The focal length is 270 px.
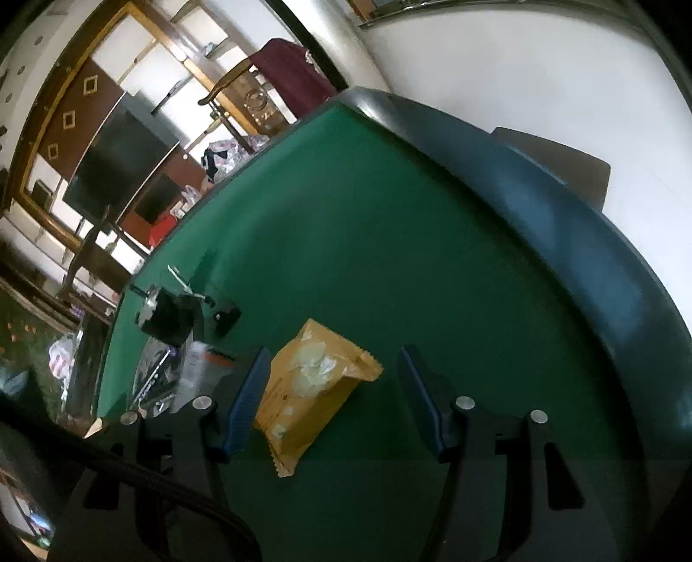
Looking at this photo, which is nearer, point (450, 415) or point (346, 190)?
point (450, 415)

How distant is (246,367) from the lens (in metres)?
0.094

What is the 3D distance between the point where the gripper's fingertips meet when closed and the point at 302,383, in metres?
0.022

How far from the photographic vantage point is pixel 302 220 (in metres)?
0.261

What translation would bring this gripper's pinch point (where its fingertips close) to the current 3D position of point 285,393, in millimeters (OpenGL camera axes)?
(-26, -20, -2)

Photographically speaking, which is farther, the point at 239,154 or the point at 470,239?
the point at 239,154

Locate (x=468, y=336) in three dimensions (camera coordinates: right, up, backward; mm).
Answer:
(69, -26, -122)

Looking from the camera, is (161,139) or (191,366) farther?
(161,139)

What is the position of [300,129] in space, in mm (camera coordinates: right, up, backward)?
(-61, 294, -442)

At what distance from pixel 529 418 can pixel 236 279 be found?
0.274 m

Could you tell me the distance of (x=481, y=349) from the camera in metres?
0.115

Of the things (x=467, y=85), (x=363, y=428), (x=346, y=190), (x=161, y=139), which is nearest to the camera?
(x=363, y=428)

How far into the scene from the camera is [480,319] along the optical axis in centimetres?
12.3

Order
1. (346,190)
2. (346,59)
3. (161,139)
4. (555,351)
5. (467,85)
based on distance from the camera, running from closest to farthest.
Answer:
1. (555,351)
2. (346,190)
3. (467,85)
4. (346,59)
5. (161,139)

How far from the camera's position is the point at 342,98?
414 mm

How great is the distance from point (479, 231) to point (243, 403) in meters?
0.157

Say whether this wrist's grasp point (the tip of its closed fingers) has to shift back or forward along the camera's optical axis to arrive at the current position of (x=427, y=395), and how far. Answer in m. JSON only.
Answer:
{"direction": "back", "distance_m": 0.049}

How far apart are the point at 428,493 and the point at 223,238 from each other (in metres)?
0.365

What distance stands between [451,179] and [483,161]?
0.031 metres

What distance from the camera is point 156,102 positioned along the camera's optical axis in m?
1.304

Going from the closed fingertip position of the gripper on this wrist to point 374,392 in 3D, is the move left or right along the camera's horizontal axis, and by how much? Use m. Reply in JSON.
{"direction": "right", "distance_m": 0.021}

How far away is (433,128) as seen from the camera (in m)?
0.219

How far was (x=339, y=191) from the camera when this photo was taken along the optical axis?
9.91 inches

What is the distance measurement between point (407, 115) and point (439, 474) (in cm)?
33.3

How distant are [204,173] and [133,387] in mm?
1981

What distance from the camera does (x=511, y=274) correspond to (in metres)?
0.123

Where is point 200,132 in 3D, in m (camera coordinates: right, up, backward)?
(-1.011, 1.167, -1.618)
